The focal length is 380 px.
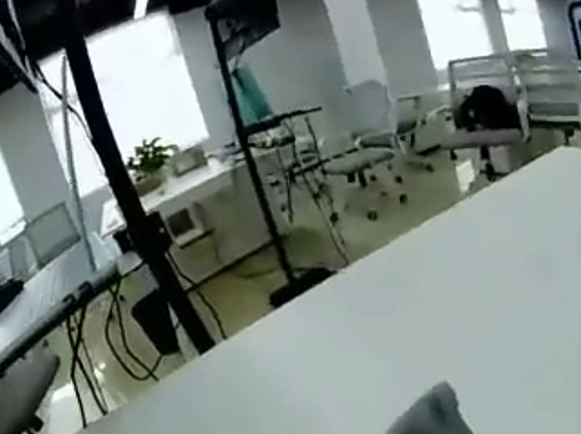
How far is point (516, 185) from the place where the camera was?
0.546m

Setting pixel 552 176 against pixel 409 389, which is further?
pixel 552 176

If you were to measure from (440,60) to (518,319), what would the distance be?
205.24 inches

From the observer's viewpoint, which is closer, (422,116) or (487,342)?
(487,342)

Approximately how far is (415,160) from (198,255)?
2.314 metres

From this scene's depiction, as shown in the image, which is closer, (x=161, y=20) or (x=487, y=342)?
(x=487, y=342)

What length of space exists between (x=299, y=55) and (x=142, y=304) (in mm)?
3724

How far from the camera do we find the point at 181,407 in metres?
0.321

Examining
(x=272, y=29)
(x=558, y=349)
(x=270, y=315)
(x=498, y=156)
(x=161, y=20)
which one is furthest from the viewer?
(x=161, y=20)

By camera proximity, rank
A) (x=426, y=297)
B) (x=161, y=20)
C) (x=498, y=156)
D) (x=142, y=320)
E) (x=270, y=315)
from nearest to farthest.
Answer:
1. (x=426, y=297)
2. (x=270, y=315)
3. (x=142, y=320)
4. (x=498, y=156)
5. (x=161, y=20)

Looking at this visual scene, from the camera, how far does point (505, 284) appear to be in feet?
1.052

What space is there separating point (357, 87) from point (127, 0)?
9.379 feet

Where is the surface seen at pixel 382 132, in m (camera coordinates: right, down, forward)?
(0.724, -0.701, 3.018)

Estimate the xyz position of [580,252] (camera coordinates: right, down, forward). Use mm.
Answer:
(303, 26, 321)

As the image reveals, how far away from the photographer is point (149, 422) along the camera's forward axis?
316 mm

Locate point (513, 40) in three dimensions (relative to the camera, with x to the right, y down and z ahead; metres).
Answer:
(3.405, -3.114, 5.072)

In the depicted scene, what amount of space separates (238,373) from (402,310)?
6.73 inches

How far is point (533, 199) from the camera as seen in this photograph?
18.69 inches

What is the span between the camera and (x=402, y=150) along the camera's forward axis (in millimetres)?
3252

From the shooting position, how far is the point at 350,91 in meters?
3.278

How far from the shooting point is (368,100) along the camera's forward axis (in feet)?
10.258

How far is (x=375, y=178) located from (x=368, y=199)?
2.253ft

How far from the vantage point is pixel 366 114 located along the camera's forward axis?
315.7cm
